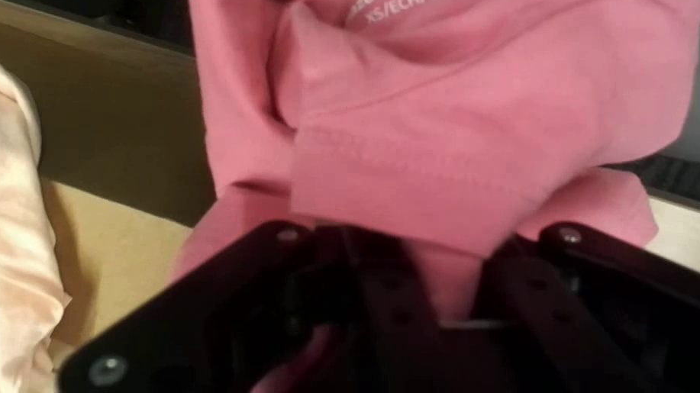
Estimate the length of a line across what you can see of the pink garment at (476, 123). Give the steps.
Actual span ~ 12.2 cm
Endpoints: (206, 137), (685, 113)
Span in the image = sqrt((685 - 206)**2 + (137 - 113)**2) = 480 px
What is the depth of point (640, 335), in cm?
10.5
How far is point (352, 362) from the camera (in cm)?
8.7
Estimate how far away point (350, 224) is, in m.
0.125
